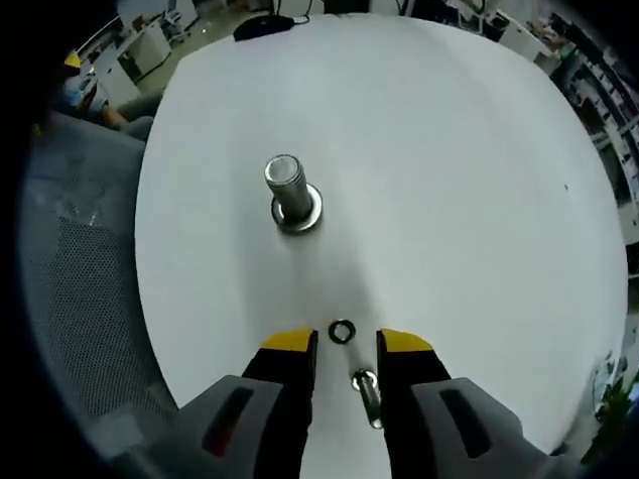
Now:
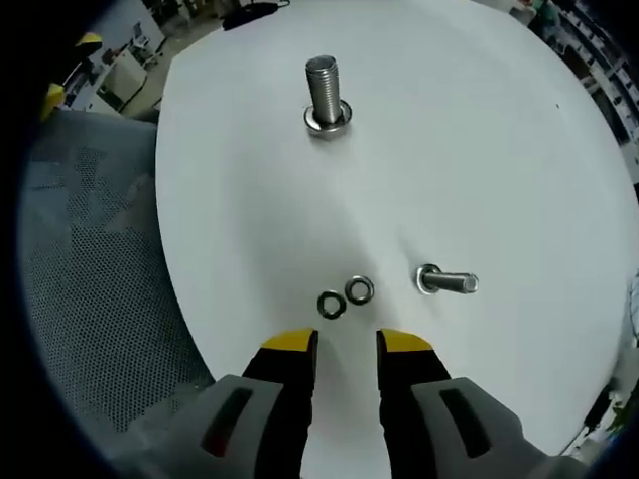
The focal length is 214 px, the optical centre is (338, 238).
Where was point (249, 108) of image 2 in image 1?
[225, 166]
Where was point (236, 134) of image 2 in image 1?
[208, 197]
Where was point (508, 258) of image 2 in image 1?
[453, 371]
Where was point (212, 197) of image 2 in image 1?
[180, 262]
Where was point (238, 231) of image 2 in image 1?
[201, 305]
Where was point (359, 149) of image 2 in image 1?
[323, 251]
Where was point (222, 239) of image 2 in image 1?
[187, 307]
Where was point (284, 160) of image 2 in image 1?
[248, 247]
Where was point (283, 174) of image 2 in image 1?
[245, 263]
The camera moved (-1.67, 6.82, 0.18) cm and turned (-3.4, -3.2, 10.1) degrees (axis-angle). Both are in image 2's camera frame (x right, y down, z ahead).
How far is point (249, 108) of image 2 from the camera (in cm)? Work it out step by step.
Match in image 1: (225, 166)
Lens distortion: too large to triangulate
Estimated depth ~ 16.4 cm
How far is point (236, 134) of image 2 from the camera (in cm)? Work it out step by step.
Match in image 1: (208, 197)
Lens distortion: too large to triangulate
Estimated depth ~ 16.0 cm
